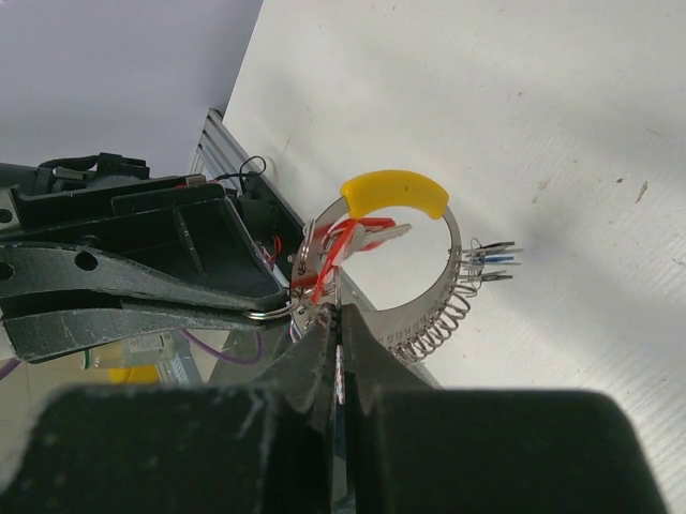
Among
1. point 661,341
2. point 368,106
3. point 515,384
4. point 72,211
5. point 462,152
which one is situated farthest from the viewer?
point 368,106

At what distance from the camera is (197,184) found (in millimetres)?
201

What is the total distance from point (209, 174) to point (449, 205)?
20.75 inches

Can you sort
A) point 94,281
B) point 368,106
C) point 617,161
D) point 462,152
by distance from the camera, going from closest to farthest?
point 94,281, point 617,161, point 462,152, point 368,106

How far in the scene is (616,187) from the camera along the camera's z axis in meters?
0.30

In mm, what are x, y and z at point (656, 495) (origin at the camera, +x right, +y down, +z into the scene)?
(23, 17, 30)

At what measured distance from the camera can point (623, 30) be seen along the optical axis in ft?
0.97

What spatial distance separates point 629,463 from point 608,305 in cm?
31.9

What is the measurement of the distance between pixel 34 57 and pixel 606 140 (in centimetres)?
72.8

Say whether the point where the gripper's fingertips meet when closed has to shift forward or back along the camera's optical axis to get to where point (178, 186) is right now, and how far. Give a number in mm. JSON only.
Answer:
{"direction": "forward", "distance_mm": 50}

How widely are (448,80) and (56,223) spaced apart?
354mm

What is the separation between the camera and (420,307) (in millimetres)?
203

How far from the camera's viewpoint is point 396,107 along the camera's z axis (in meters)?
0.45

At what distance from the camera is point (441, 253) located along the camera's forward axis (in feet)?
1.33

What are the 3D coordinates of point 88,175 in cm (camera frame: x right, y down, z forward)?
(-17.5, -5.8, 28.2)

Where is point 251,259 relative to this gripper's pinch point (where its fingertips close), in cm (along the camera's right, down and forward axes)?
(-3.7, -1.8, 2.3)

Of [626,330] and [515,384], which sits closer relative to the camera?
[626,330]

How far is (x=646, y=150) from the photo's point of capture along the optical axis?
0.934 ft

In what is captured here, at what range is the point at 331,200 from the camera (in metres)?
0.53

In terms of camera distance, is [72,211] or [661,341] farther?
[661,341]

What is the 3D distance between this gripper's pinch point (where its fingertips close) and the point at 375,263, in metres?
0.32

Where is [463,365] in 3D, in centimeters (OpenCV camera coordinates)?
(11.1, 9.8, 38.7)

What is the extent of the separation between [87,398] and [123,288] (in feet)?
0.47

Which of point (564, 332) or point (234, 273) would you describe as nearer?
point (234, 273)

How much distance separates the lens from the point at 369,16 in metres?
0.48

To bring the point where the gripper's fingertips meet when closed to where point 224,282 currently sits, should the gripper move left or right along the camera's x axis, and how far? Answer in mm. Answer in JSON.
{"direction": "left", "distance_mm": 44}

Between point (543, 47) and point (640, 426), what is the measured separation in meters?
0.30
